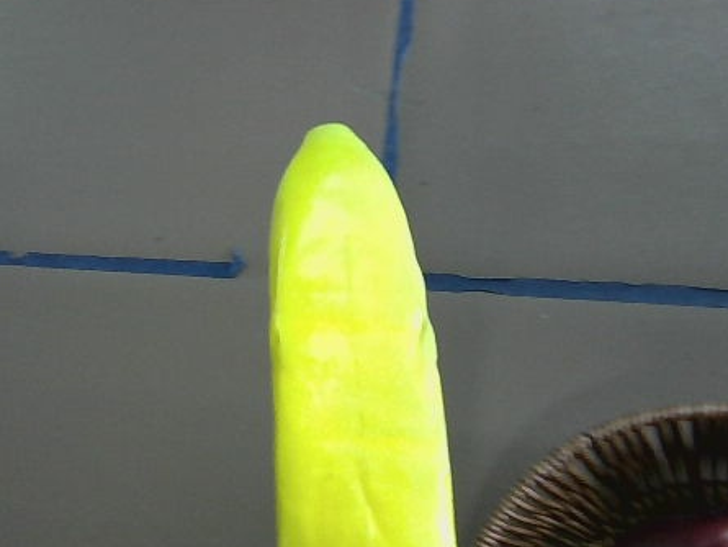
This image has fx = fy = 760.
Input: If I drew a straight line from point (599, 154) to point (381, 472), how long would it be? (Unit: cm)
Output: 32 cm
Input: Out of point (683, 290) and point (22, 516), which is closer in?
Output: point (683, 290)
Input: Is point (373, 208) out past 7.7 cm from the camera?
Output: yes
